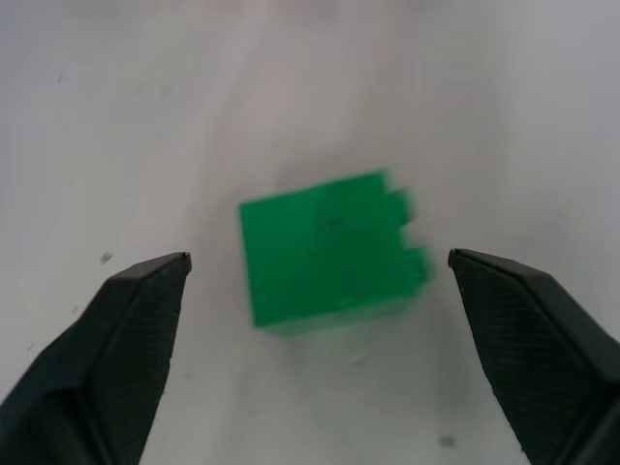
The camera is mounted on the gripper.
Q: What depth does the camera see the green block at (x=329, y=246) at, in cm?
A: Estimated at 9.5 cm.
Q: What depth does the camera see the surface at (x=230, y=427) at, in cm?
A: Maybe 10.5 cm.
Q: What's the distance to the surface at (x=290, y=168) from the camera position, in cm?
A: The surface at (x=290, y=168) sits about 13.3 cm away.
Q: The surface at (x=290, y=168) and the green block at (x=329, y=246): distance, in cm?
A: It comes to 4.7 cm.
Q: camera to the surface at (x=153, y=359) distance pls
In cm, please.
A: I'd say 7.6 cm.
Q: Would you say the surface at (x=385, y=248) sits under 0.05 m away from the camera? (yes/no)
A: No.
